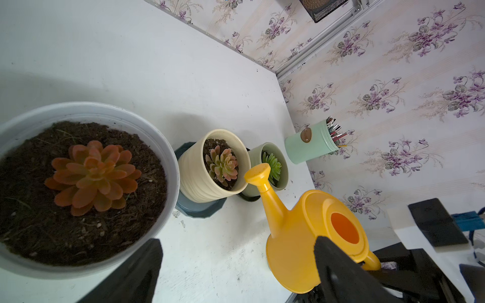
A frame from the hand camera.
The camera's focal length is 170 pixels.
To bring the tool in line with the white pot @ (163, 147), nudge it left.
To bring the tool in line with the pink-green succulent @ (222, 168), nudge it left.
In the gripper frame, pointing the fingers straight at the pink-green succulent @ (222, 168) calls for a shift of 2.7 cm to the left and 6.2 cm down.
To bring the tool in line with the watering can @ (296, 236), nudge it right.
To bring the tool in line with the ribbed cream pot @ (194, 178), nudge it left.
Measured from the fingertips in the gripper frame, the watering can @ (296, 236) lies 7.4 cm to the right, 10.6 cm down and 8.6 cm forward.
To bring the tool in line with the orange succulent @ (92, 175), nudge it left.
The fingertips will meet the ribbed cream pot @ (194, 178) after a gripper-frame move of 6.8 cm to the left, 6.3 cm down and 14.5 cm forward.
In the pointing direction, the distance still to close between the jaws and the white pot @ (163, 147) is 10.8 cm.
